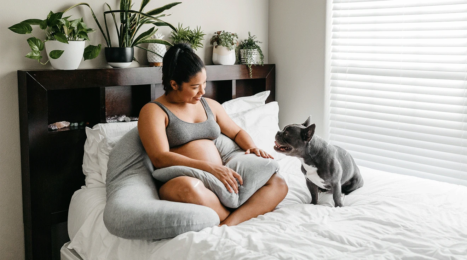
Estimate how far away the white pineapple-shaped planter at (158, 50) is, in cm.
257.6
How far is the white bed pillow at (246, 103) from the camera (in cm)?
291.6
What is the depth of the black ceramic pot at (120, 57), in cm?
237.5
